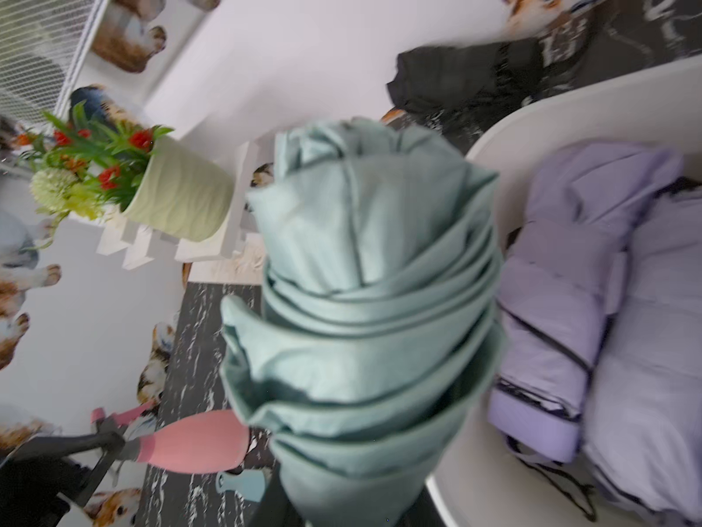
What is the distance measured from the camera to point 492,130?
20.3 cm

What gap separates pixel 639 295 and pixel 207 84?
0.556 m

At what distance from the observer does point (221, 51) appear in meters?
0.414

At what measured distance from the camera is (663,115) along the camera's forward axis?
0.167 metres

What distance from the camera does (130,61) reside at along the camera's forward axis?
0.432 m

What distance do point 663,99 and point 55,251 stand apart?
0.979 m

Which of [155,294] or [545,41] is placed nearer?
[545,41]

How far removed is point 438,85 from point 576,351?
31.6 cm

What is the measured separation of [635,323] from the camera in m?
0.155

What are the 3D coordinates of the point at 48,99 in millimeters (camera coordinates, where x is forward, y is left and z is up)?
(335, 345, 176)

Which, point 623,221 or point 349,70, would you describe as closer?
point 623,221

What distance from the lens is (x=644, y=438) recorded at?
0.470ft

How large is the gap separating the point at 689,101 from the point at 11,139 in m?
0.953

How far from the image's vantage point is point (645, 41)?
0.284 m

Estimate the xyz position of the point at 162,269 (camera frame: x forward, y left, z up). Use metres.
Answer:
(0.819, 0.527, -0.017)

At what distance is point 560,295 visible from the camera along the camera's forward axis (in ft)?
0.573

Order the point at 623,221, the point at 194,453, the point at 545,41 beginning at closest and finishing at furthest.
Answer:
the point at 623,221 → the point at 545,41 → the point at 194,453
